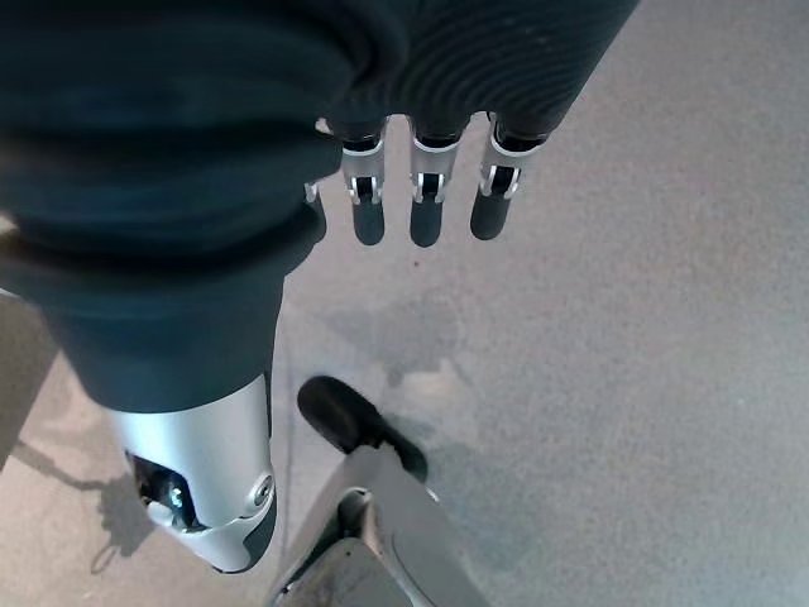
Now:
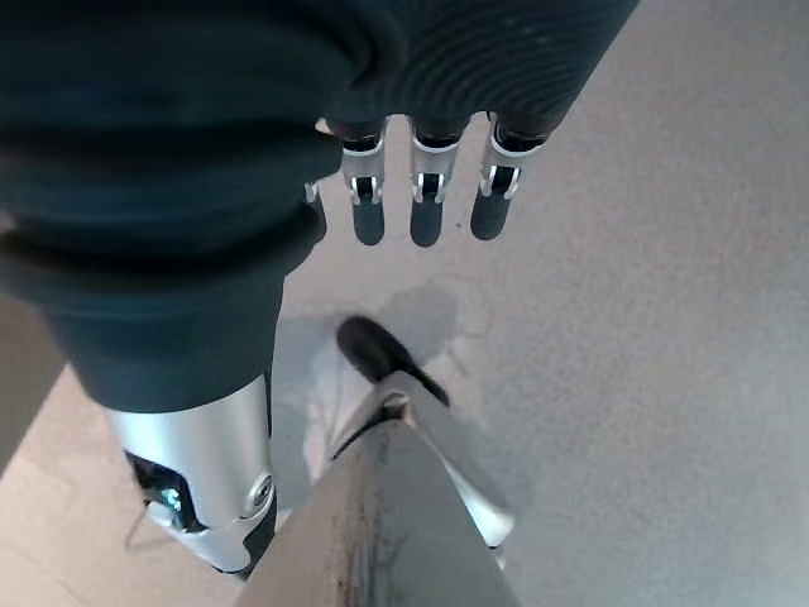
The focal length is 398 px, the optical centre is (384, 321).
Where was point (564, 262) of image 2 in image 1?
[531, 291]
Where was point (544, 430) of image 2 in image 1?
[535, 476]
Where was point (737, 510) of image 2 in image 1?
[754, 538]
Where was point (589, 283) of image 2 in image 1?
[560, 311]
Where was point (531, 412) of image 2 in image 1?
[519, 458]
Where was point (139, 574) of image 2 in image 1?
out of view
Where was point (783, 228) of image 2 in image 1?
[751, 230]
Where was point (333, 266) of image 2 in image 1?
[288, 322]
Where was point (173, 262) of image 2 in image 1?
on the gripper
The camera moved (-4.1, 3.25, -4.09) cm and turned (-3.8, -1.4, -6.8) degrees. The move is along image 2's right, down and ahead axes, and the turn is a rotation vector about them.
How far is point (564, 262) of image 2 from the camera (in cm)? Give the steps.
Match in image 1: (531, 291)
Lens distortion: small
With the camera's turn undone = (531, 291) rotated by (3.8, 1.4, 6.8) degrees = (547, 282)
Parallax in y = 282 - 262 = 20 px
Pixels from centre = 282 - 321 = -39 px
Depth = (focal length * move down - pixels from centre * move ahead) / parallax = (398 * 3.25 - (-39) * (-4.09)) / 20 = (1293.5 - 159.51) / 20 = 1133.99 / 20 = 56.7 cm
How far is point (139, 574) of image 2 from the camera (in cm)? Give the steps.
Match in image 1: out of view, so can't triangulate
Estimated depth ≈ 58.6 cm
